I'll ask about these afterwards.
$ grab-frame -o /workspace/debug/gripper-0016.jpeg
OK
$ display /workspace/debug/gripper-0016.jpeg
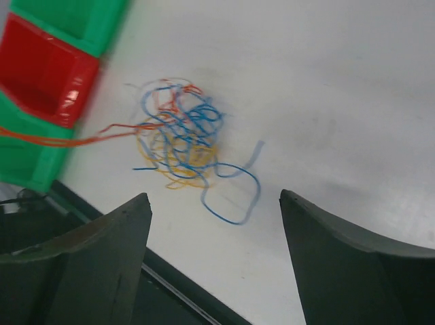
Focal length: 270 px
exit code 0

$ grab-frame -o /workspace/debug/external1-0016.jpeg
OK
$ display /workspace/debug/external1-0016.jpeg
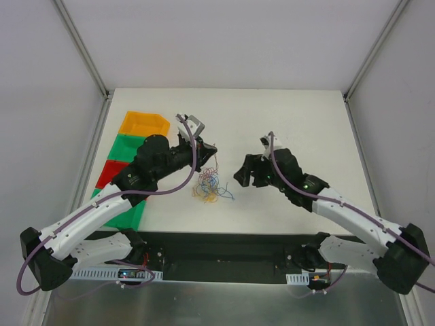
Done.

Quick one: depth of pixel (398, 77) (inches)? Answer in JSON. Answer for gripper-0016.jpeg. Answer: {"result_in": 9.5}
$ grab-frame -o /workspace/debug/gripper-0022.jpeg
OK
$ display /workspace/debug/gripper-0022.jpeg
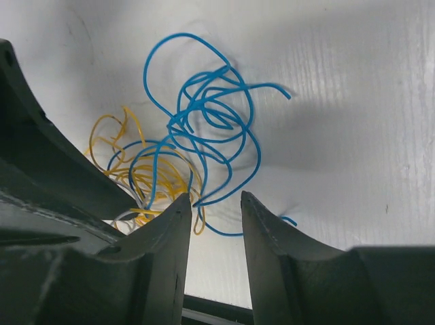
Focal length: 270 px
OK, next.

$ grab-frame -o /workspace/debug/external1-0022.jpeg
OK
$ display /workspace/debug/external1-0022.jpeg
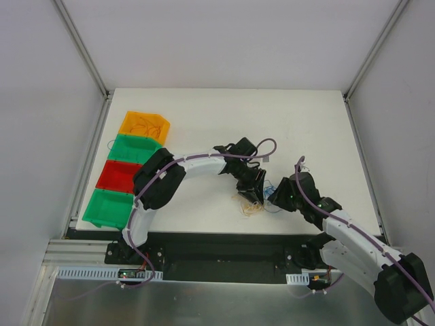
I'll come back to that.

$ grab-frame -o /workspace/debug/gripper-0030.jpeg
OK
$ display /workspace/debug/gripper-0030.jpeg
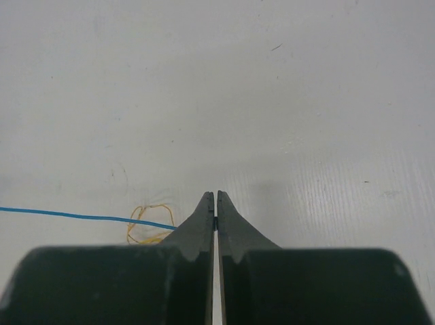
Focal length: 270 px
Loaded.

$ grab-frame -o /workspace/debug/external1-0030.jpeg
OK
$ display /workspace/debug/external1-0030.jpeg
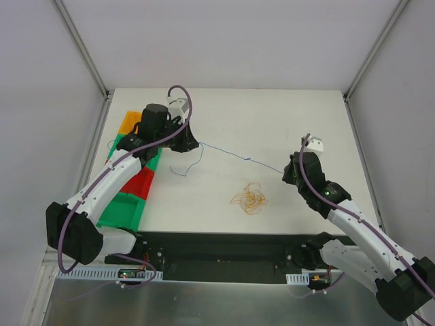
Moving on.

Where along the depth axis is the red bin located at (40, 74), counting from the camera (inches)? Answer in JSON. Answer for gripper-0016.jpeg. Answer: {"result_in": 19.2}
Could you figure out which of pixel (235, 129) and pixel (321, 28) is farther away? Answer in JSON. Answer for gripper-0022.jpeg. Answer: {"result": "pixel (235, 129)"}
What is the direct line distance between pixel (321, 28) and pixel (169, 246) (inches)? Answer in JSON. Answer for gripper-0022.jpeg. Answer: {"result_in": 5.3}
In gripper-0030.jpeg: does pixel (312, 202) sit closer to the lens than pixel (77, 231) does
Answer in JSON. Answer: {"result": true}
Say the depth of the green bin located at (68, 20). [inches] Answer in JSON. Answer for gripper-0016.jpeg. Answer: {"result_in": 18.4}
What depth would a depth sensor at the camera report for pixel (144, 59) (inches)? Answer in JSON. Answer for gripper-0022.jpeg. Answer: {"result_in": 7.6}
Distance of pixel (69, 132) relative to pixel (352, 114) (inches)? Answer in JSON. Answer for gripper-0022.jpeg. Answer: {"result_in": 9.4}
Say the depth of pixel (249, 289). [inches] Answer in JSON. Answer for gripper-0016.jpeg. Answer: {"result_in": 11.6}
